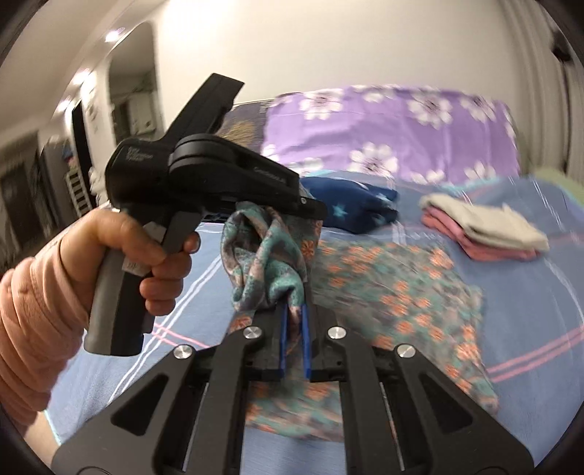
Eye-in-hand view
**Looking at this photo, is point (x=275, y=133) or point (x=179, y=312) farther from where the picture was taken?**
Point (x=275, y=133).

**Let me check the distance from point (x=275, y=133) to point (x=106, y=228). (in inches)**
46.7 inches.

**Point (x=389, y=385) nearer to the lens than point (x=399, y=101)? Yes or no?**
Yes.

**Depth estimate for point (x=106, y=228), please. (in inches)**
3.8 inches.

